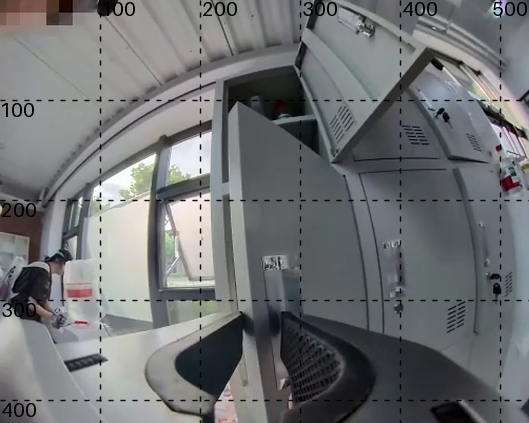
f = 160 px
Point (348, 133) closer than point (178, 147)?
yes
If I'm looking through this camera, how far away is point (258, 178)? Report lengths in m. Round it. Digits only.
0.13
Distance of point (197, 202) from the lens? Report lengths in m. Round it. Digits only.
1.29
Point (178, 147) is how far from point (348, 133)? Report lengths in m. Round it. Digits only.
1.69
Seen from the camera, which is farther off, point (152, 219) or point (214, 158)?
point (152, 219)
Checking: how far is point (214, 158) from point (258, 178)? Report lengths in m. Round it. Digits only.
0.30
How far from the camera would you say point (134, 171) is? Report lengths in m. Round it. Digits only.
1.54
